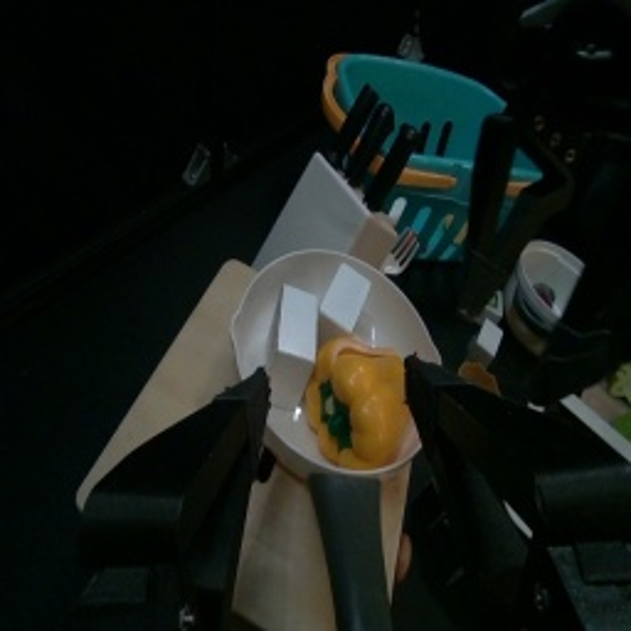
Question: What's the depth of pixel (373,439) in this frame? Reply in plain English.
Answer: Pixel (373,439) has a depth from the camera of 0.20 metres.

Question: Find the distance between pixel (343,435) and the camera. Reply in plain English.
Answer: Pixel (343,435) sits 0.22 metres from the camera.

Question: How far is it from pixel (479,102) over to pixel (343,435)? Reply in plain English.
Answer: Pixel (479,102) and pixel (343,435) are 0.47 metres apart.

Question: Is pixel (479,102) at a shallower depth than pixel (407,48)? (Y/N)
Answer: Y

